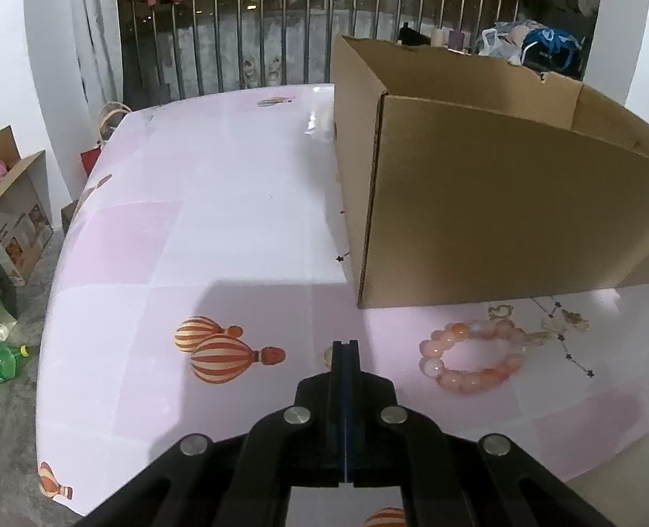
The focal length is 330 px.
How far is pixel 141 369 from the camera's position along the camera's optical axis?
0.480 feet

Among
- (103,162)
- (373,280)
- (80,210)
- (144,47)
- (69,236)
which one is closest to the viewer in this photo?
(373,280)

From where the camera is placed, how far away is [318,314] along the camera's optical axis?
0.173m

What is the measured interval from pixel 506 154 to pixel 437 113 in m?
0.034

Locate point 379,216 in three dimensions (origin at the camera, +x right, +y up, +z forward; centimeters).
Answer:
(2.2, 1.9, 13.0)

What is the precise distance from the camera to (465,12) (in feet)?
5.258

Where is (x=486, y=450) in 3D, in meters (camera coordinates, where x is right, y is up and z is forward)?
(0.035, -0.042, 0.058)

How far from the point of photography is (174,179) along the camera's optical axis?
278 mm

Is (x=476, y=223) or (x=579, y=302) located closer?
(x=476, y=223)

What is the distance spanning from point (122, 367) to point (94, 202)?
0.201 m

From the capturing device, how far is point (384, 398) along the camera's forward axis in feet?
0.280

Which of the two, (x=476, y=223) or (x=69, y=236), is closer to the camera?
(x=476, y=223)

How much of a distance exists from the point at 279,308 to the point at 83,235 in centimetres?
19.8

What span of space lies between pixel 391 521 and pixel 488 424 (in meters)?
0.064

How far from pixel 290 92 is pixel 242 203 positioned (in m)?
0.303

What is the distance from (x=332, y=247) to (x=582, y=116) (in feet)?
1.134

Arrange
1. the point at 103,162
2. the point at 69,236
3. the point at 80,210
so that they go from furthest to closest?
the point at 103,162 → the point at 80,210 → the point at 69,236

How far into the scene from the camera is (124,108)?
939 millimetres

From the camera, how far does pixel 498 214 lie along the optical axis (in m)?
0.128

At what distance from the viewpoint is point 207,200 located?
9.84 inches

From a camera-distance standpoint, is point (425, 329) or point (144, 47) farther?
point (144, 47)

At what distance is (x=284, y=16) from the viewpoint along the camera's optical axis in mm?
1663

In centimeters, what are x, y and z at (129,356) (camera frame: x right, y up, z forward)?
(-10.7, -5.0, 15.1)
